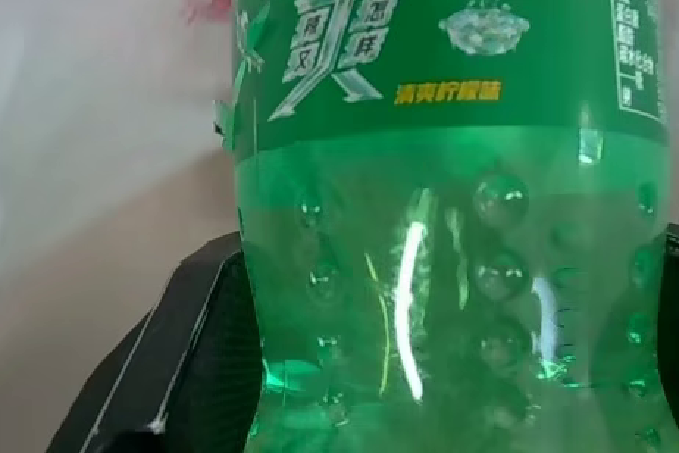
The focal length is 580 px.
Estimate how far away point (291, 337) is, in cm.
7.7
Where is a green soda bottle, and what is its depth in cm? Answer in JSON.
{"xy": [447, 119], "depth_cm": 6.7}
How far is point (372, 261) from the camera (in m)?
0.07
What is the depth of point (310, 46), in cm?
7.1
